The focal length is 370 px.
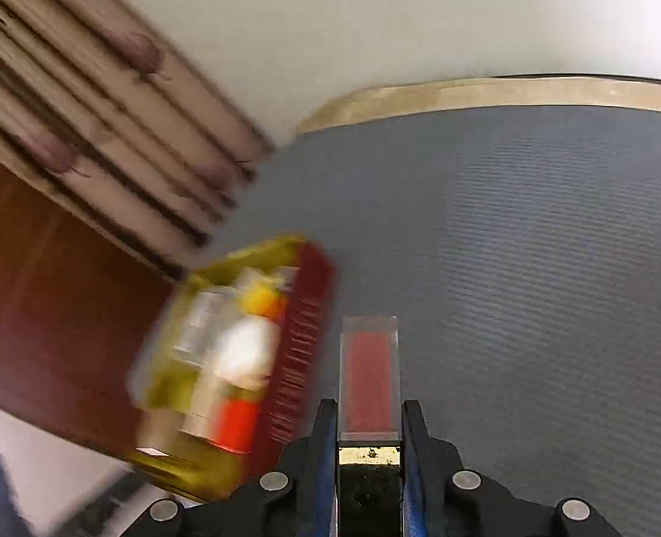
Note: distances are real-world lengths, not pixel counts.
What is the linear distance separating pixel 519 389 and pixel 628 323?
0.253ft

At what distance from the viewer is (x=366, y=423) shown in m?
0.096

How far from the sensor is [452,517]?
0.061 meters

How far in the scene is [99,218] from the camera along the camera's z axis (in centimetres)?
67.5

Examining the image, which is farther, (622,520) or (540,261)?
(540,261)

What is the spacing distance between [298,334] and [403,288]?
8.9cm

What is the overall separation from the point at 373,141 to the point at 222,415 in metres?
0.352

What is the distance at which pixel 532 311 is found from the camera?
198mm

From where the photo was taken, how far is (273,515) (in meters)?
0.066

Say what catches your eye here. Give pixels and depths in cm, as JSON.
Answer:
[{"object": "lipstick", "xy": [368, 389], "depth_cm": 10.4}, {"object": "grey honeycomb mat", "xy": [577, 270], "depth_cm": 19.3}, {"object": "counter", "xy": [577, 330], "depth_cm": 17.3}]

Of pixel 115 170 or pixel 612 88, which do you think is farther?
pixel 115 170

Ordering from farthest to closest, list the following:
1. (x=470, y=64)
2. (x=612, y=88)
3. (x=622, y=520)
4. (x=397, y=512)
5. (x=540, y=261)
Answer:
(x=470, y=64) > (x=612, y=88) > (x=540, y=261) > (x=622, y=520) > (x=397, y=512)

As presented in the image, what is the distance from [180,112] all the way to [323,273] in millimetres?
640

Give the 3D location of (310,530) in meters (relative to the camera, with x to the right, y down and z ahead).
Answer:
(-0.006, 0.054, 0.062)

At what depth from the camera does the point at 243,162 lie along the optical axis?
0.829m

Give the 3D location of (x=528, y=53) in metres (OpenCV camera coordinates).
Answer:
(0.216, -0.262, 0.325)

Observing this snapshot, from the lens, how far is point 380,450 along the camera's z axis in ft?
0.295

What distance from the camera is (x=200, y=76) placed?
707 mm
